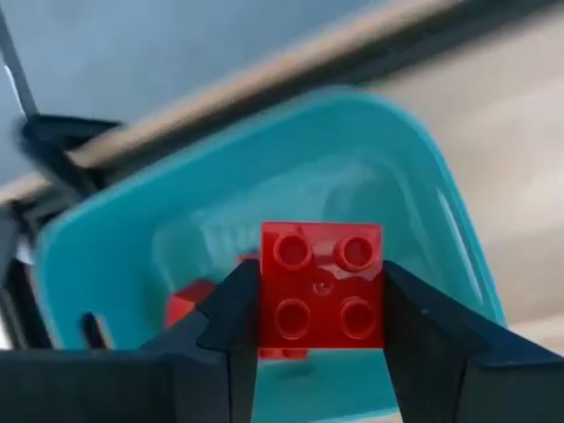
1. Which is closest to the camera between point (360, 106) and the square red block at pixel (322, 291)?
That would be the square red block at pixel (322, 291).
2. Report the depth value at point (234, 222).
The camera is 25.3 centimeters from point (234, 222).
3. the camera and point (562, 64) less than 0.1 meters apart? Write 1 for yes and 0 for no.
0
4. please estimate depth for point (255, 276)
Somewhere near 9.4 centimeters.
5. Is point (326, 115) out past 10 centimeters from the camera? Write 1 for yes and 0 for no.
1
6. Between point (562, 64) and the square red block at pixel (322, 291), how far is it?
Approximately 19.1 centimeters.
